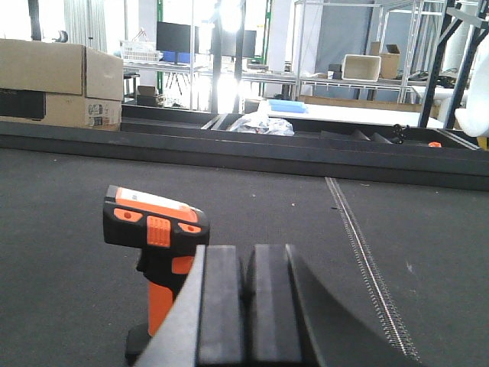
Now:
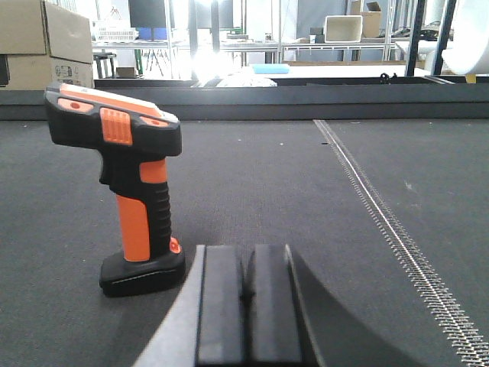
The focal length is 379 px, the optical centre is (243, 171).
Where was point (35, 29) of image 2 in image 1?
[74, 72]
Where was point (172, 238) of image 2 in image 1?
hidden
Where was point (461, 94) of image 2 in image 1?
[469, 168]
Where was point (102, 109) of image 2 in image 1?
[148, 217]
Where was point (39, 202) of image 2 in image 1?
[69, 253]
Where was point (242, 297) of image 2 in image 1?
on the gripper
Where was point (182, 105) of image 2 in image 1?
[202, 153]
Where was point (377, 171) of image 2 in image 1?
[381, 247]
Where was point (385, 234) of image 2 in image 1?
[383, 322]
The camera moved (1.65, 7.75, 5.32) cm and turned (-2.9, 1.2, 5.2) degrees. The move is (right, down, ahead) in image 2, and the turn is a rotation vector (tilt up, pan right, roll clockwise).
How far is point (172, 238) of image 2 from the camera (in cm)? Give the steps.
In image 1: hidden, so can't triangulate
Depth by eye ≈ 37.6 cm
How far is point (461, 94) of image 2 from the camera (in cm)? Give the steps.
In image 1: (469, 168)
Lens distortion: small
With the camera's turn undone = (469, 168) rotated by (2.9, -1.2, -5.2) degrees = (457, 129)
Disparity in y = 129 - 94 = 35 px
Pixels from centre = 129 - 171 = -42 px
Depth = (focal length × move down - pixels from centre × move ahead) / disparity = (379 × 7.75 - (-42) × 5.32) / 35 = (2937.25 - (-223.44)) / 35 = 3160.69 / 35 = 90.3 cm
